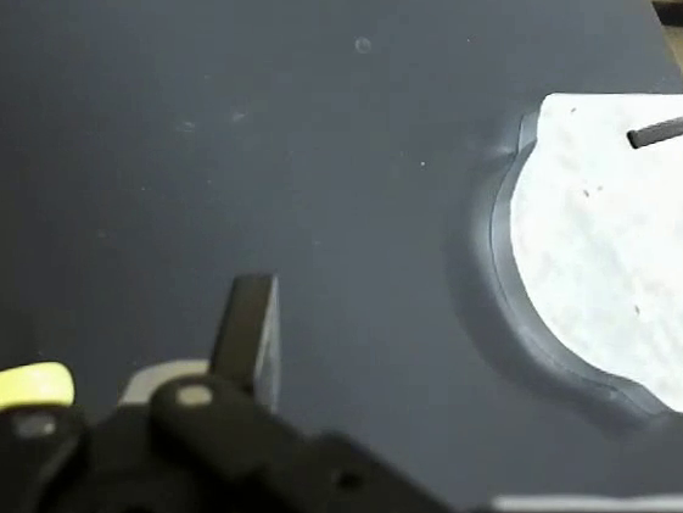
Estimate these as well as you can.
From this vantage point, how far off is the surface at (0, 95)? -> Estimated at 39.1 cm.
Which lies at a shorter distance from the camera: the surface at (413, 417) or the surface at (18, 351)? -> The surface at (18, 351) is nearer the lens.
How far from the camera would you say the surface at (40, 458) is? -> Depth: 10.3 cm.
How far back from the lens is the surface at (175, 128)? -> It's roughly 42.3 cm from the lens.
Q: distance between the surface at (106, 26) and the surface at (413, 417)? -> Just about 23.8 cm.
What's the z-distance of the surface at (106, 26) from the camera? -> Around 42.2 cm.
If I'm looking through this camera, how far away is the surface at (380, 384)? -> Roughly 43.3 cm from the viewpoint.
